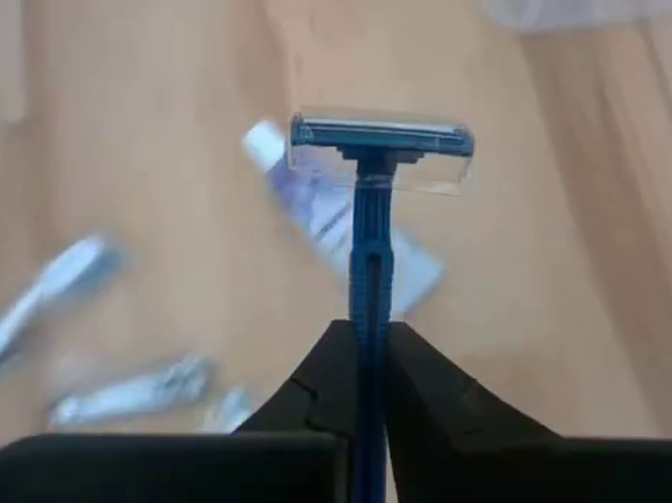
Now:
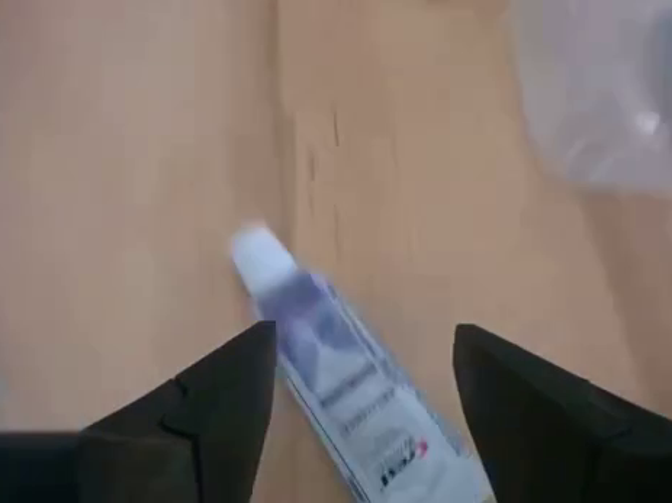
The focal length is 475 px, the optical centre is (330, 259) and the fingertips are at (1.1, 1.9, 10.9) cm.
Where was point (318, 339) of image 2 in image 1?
[310, 190]
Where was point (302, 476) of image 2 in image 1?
[317, 280]
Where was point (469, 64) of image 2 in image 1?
out of view
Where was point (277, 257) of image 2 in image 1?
[274, 147]
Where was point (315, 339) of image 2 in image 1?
[309, 191]
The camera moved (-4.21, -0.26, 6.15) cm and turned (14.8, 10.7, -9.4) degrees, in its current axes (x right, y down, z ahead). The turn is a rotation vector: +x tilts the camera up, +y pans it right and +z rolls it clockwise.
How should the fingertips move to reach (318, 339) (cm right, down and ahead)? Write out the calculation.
In image 1: (310, 190)
Lens distortion: small
With the camera's turn undone = (310, 190) rotated by (-14.8, -10.7, 9.4) degrees = (221, 303)
Parallax in x = 221 - 318 = -97 px
Pixels from centre = 221 - 330 = -109 px
Depth = (focal length × move right - pixels from centre × move ahead) / parallax = (475 × (-4.21) - (-109) × 6.15) / (-97) = (-1999.75 - (-670.35)) / (-97) = -1329.4 / (-97) = 13.7 cm
Right of the camera = (x - centre x) × depth / focal length = (318 - 330) × 13.7 / 475 = -0.3 cm
Down from the camera = (y - centre y) × depth / focal length = (339 - 259) × 13.7 / 475 = 2.3 cm
Offset = (right, down, depth) - fingertips = (-0.3, 2.3, 13.7) - (1.1, 1.9, 10.9) = (-1.4, 0.4, 2.8) cm
Would the fingertips close on that exact spot? no
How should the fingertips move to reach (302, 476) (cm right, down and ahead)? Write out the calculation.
In image 1: (317, 280)
Lens distortion: small
With the camera's turn undone = (317, 280) rotated by (-14.8, -10.7, 9.4) degrees = (210, 399)
Parallax in x = 210 - 302 = -92 px
Pixels from centre = 210 - 330 = -120 px
Depth = (focal length × move right - pixels from centre × move ahead) / parallax = (475 × (-4.21) - (-120) × 6.15) / (-92) = (-1999.75 - (-738)) / (-92) = -1261.75 / (-92) = 13.7 cm
Right of the camera = (x - centre x) × depth / focal length = (302 - 330) × 13.7 / 475 = -0.8 cm
Down from the camera = (y - centre y) × depth / focal length = (476 - 259) × 13.7 / 475 = 6.3 cm
Offset = (right, down, depth) - fingertips = (-0.8, 6.3, 13.7) - (1.1, 1.9, 10.9) = (-1.9, 4.4, 2.8) cm
Would the fingertips close on that exact spot? no
